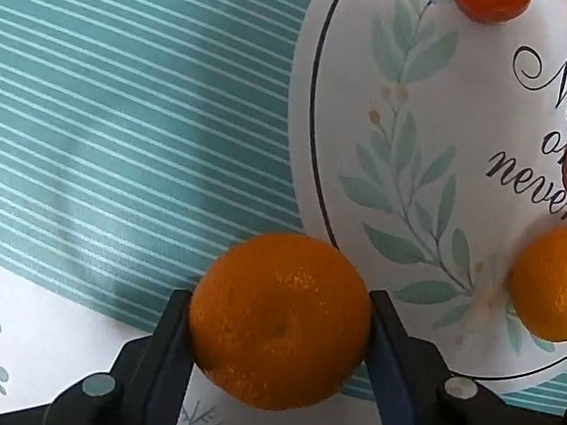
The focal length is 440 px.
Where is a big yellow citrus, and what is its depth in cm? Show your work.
Pixel: (281, 312)
Edge pixels: (189, 321), (369, 321)
Span in the image = 369 − 189 = 180 px
Real span ≈ 4.3 cm
Distance = focal length × real span ÷ span in the image = 440 × 4.3 ÷ 180 = 10.5 cm
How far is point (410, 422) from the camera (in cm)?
7.2
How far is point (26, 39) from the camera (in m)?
0.11
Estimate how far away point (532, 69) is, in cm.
13.9
